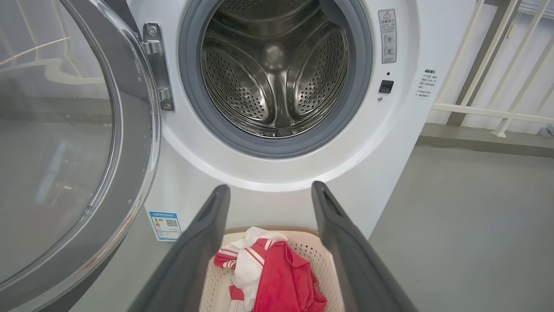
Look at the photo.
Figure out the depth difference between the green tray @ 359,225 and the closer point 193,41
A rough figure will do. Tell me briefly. I can't spot any green tray.
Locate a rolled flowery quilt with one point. This photo doesn't show any rolled flowery quilt.
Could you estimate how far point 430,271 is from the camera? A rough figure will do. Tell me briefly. It's roughly 536 mm from the lens.
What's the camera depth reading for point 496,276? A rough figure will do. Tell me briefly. Maybe 528 mm.
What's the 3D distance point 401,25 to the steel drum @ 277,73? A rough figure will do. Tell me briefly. I'd say 365 mm.
